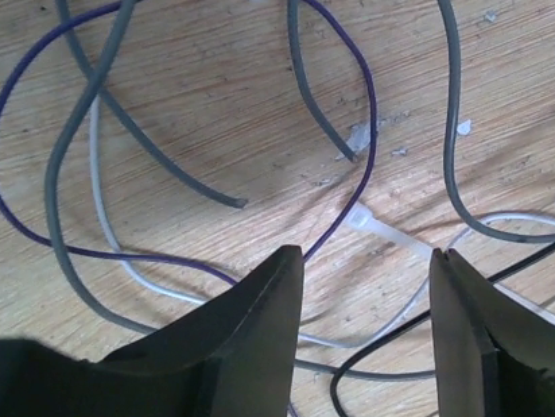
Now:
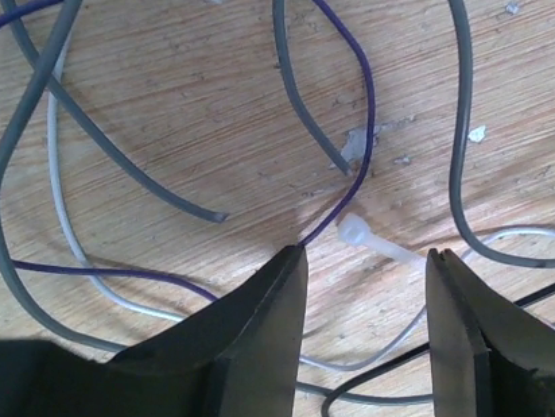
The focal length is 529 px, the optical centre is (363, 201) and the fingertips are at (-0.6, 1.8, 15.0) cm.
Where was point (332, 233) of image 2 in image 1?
[338, 220]
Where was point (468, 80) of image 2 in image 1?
[456, 77]
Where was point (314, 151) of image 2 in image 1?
[322, 144]
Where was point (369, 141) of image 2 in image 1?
[372, 133]
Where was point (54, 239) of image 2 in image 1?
[90, 227]
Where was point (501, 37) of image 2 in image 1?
[482, 41]
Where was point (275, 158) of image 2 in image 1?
[288, 151]
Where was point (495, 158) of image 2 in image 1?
[480, 149]
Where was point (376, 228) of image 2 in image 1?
[378, 214]
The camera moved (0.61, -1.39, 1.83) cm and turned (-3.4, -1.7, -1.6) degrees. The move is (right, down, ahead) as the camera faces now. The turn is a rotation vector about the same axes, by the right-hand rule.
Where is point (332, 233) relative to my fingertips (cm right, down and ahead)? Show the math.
In image 1: (338, 220)
Lens distortion: small
Without the rotation = (338, 220) rotated by (3.4, 1.7, 1.6) degrees = (354, 188)
Parallax in y = 188 - 233 = -45 px
Pixels from centre = 188 - 201 = -13 px
Depth = (focal length * move down - pixels from centre * move ahead) / parallax = (529 * (-1.39) - (-13) * 1.83) / (-45) = (-735.31 - (-23.79)) / (-45) = -711.52 / (-45) = 15.8 cm
Right of the camera = (x - centre x) * depth / focal length = (332 - 363) * 15.8 / 529 = -0.9 cm
Down from the camera = (y - centre y) * depth / focal length = (233 - 201) * 15.8 / 529 = 1.0 cm
Offset = (right, down, depth) - fingertips = (-0.9, 1.0, 15.8) - (-0.6, 1.8, 15.0) = (-0.3, -0.8, 0.8) cm
If I closed now, would that point be between the fingertips? maybe
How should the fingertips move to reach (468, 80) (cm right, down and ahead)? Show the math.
In image 1: (456, 77)
Lens distortion: small
Without the rotation = (456, 77) rotated by (3.4, 1.7, 1.6) degrees = (478, 45)
Parallax in y = 45 - 80 = -35 px
Pixels from centre = 45 - 201 = -156 px
Depth = (focal length * move down - pixels from centre * move ahead) / parallax = (529 * (-1.39) - (-156) * 1.83) / (-35) = (-735.31 - (-285.48)) / (-35) = -449.83 / (-35) = 12.9 cm
Right of the camera = (x - centre x) * depth / focal length = (468 - 363) * 12.9 / 529 = 2.6 cm
Down from the camera = (y - centre y) * depth / focal length = (80 - 201) * 12.9 / 529 = -3.0 cm
Offset = (right, down, depth) - fingertips = (2.6, -3.0, 12.9) - (-0.6, 1.8, 15.0) = (3.2, -4.8, -2.1) cm
If I closed now, would that point be between the fingertips? no
